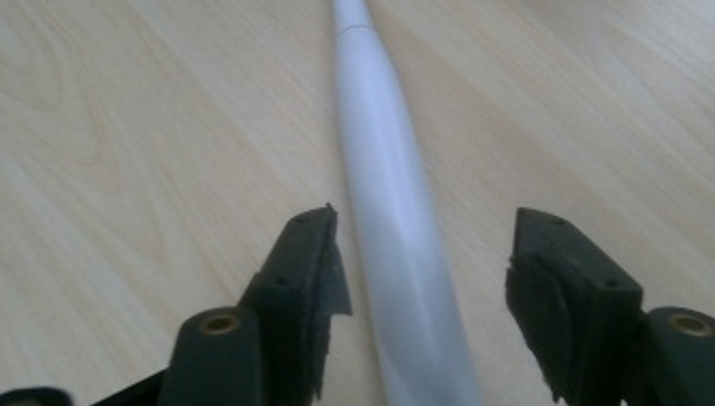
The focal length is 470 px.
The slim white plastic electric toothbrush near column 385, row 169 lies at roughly 15.1 centimetres from the camera.
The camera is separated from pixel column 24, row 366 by 14.5 centimetres.
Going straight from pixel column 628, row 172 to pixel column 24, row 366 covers 21.1 centimetres.
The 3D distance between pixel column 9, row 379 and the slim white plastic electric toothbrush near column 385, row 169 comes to 13.1 centimetres.
